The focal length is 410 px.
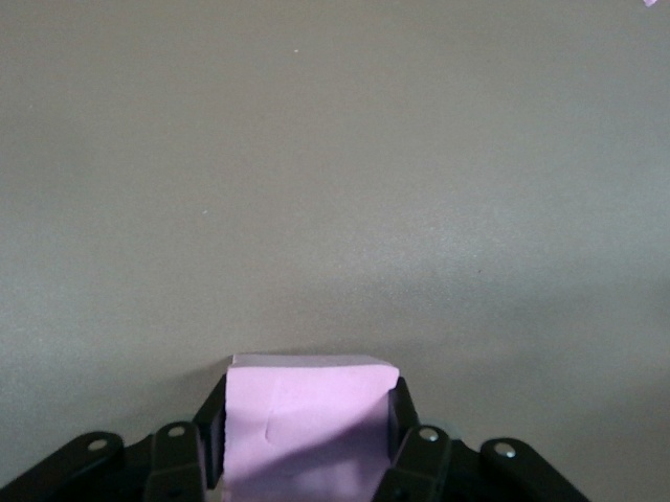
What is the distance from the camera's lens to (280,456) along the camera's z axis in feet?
0.422

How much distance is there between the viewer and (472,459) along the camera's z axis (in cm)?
11.1

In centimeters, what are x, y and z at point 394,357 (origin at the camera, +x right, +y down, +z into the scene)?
(2.8, 5.1, 20.2)

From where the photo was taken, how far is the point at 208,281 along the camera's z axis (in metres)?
0.189

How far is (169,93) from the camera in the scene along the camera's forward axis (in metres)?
0.198

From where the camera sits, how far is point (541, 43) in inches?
9.93

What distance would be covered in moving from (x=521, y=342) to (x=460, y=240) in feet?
0.212

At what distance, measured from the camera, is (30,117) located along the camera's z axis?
0.183 meters

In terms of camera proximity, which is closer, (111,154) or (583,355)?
(111,154)

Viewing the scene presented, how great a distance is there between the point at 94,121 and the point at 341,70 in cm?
12.6

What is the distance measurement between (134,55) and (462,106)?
17.5cm

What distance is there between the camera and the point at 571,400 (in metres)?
0.219

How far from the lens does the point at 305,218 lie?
0.666 feet

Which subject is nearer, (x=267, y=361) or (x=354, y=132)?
(x=267, y=361)

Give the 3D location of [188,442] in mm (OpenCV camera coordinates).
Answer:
(-40, 51, 109)

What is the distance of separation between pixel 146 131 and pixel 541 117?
0.222 metres

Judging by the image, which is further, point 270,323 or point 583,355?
point 583,355

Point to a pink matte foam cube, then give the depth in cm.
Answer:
(304, 424), 13.2 cm
